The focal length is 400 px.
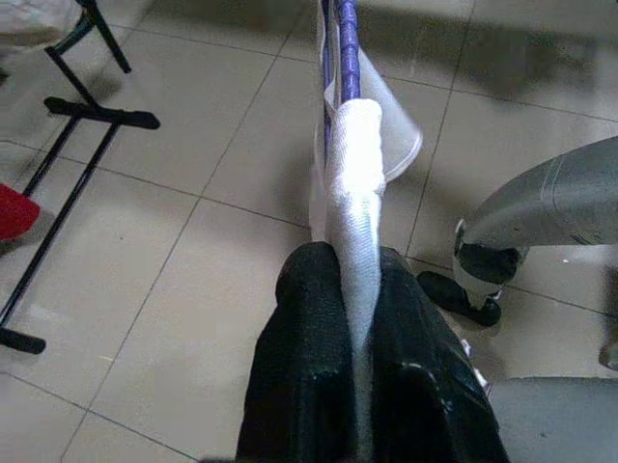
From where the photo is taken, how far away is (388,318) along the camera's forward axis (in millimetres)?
65

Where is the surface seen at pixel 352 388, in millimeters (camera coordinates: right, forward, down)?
(6, 63, 25)

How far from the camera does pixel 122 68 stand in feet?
3.95

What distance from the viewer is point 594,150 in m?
0.38

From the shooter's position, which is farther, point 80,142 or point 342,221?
point 80,142

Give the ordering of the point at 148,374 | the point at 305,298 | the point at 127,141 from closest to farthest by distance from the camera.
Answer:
the point at 305,298 → the point at 148,374 → the point at 127,141

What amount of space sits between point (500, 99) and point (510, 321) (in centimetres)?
63.5

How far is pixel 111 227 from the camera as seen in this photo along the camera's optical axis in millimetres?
999

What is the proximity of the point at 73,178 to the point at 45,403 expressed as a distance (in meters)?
0.57

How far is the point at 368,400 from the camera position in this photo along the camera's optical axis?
6.4 cm

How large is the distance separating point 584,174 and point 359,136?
38.7cm

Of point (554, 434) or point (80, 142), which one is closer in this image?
point (554, 434)

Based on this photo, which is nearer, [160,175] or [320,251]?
[320,251]

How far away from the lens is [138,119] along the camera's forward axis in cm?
110.5

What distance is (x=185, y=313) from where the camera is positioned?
906 millimetres

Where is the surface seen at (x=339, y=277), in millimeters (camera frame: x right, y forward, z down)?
(5, 73, 8)

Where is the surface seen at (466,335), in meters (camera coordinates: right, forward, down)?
(0.331, 0.843, 0.218)

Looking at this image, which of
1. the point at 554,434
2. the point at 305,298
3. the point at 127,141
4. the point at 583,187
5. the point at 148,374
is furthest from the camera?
the point at 127,141

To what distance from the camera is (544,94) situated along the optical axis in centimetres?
110.3

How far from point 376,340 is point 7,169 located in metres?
1.38

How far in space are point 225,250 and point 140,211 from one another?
10.14 inches

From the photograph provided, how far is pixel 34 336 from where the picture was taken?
0.92 metres

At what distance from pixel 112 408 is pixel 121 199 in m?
0.51
